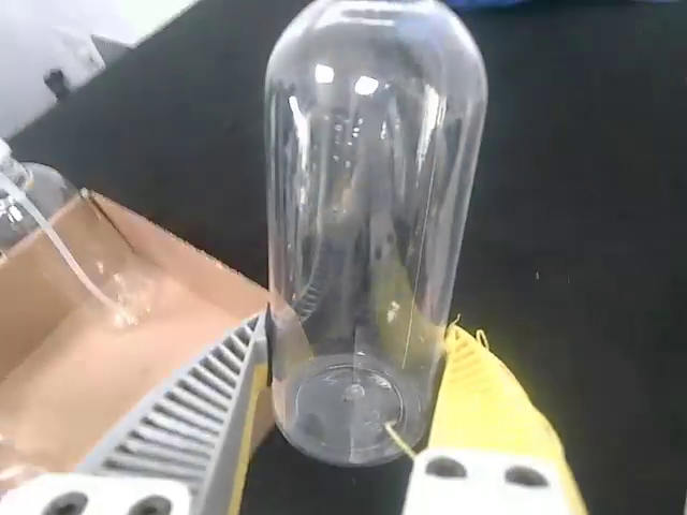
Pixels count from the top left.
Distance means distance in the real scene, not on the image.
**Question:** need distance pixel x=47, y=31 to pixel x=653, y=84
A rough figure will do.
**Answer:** Approx. 130 centimeters

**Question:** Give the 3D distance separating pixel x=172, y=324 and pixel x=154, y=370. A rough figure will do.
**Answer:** Approx. 3 centimeters

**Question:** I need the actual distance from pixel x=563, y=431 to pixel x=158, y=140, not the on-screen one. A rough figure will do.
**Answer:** Approx. 34 centimeters

